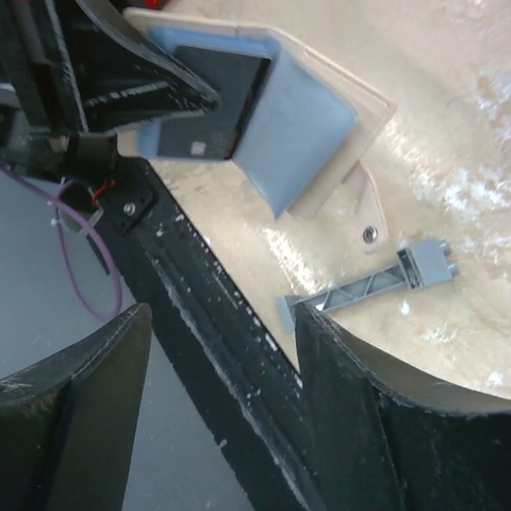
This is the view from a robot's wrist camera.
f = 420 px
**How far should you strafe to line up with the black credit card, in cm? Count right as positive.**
-1.1

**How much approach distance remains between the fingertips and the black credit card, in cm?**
15.3

